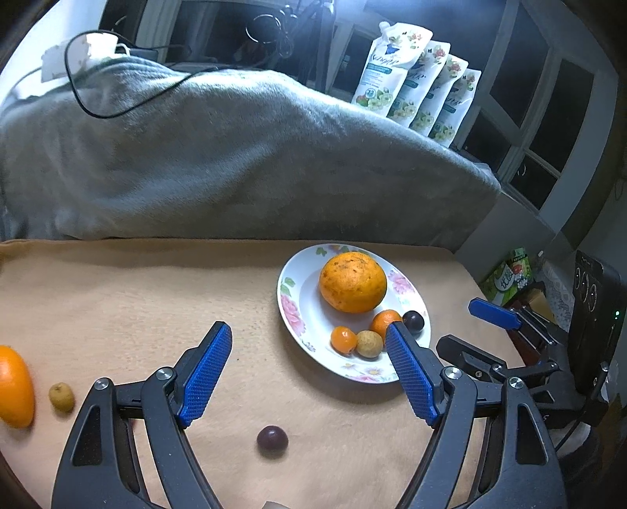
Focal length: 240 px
**the depth at point x=397, y=197? Use a full sentence.**
From the viewpoint of this photo, point x=397, y=197 is 303 mm away.

**What depth would a depth sensor at the camera report for point x=188, y=355? Use a full sentence.**
In camera coordinates, point x=188, y=355 has a depth of 84 mm.

**Depth of point x=168, y=315 from the viewer? Use a full sentence.**
From where the picture was taken, point x=168, y=315 is about 197 mm away.

